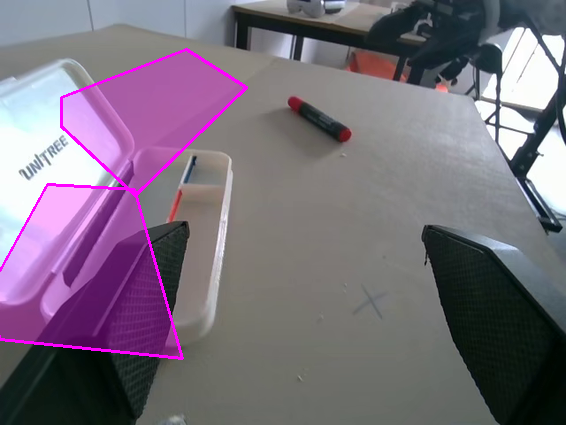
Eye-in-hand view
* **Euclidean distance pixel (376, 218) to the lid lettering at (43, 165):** 24.4 centimetres
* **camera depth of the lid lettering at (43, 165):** 21.3 centimetres
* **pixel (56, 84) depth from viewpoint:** 23.2 centimetres
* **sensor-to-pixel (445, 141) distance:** 46.1 centimetres
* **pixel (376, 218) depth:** 29.7 centimetres
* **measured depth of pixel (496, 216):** 32.5 centimetres
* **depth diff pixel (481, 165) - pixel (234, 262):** 18.2 centimetres
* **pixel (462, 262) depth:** 8.3 centimetres
